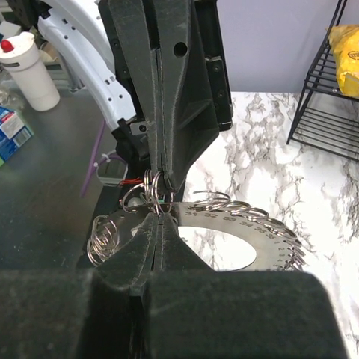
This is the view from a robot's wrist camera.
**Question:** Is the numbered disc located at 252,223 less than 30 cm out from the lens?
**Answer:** Yes.

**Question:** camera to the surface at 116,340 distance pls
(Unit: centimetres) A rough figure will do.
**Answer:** Approximately 5 cm.

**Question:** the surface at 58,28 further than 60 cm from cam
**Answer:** No.

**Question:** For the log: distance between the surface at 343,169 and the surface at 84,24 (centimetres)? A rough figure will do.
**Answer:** Approximately 51 cm.

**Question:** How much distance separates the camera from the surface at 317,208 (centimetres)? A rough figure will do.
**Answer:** Approximately 52 cm.

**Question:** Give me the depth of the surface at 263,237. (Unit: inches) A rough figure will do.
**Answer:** Approximately 7 in.

